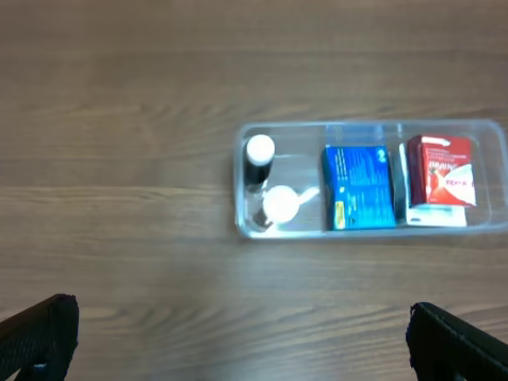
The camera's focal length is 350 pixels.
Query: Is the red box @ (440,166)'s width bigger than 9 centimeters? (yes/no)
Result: no
